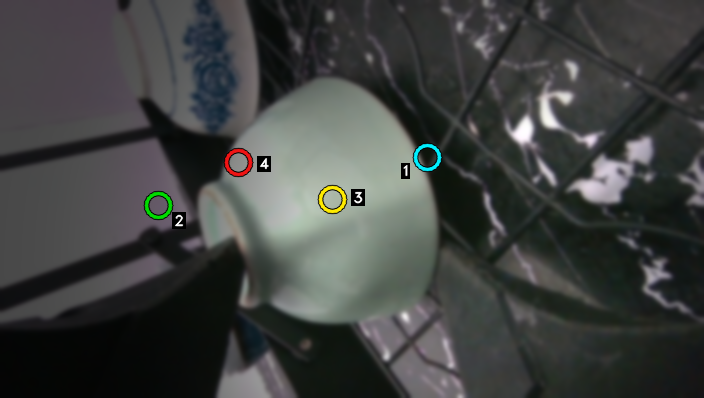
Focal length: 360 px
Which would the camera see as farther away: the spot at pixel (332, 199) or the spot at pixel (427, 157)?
spot at pixel (427, 157)
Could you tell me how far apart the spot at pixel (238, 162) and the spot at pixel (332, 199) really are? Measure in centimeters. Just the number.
4.1
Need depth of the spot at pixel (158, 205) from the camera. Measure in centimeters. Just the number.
59.5
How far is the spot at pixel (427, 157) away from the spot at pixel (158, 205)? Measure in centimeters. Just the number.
55.5
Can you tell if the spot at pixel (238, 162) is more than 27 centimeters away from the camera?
no
